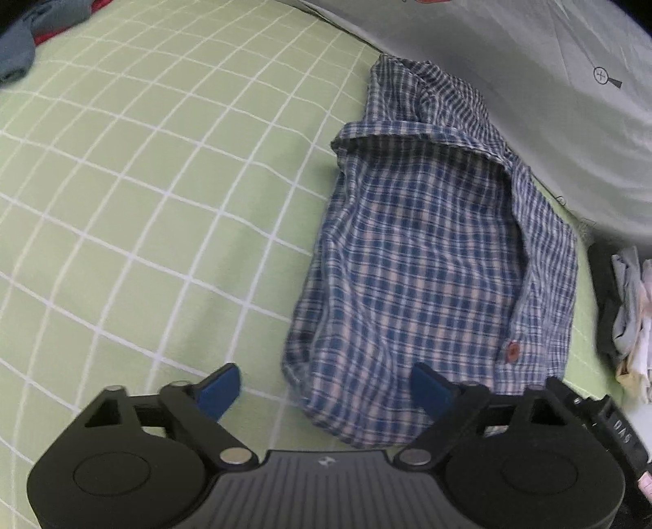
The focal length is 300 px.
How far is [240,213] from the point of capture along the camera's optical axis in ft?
0.64

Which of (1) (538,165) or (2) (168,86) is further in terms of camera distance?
(1) (538,165)

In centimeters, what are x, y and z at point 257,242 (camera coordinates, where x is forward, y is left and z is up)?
(19.4, 4.2, 3.2)

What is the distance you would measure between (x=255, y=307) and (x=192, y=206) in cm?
7.7

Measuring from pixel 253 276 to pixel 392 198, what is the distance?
0.11 m

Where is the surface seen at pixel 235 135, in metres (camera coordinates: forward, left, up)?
(0.205, 0.067, 0.119)

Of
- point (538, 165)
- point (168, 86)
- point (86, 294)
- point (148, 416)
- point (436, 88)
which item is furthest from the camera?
point (538, 165)

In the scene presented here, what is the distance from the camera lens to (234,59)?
22.5cm

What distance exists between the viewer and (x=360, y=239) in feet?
0.69

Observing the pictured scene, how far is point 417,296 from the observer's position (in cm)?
20.6

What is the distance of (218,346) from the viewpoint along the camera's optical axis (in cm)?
16.8

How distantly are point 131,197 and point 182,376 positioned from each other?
4.57 inches

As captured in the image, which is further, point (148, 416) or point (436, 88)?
point (436, 88)

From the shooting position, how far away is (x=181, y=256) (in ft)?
0.56

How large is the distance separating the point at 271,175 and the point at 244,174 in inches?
0.80

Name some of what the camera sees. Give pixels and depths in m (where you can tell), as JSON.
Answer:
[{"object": "pale grey quilt", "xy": [529, 61]}, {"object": "green checked bedsheet", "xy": [142, 183], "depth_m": 0.167}, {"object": "brown button", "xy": [512, 352]}]

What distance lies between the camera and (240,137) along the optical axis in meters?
0.21

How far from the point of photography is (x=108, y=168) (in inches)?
6.21
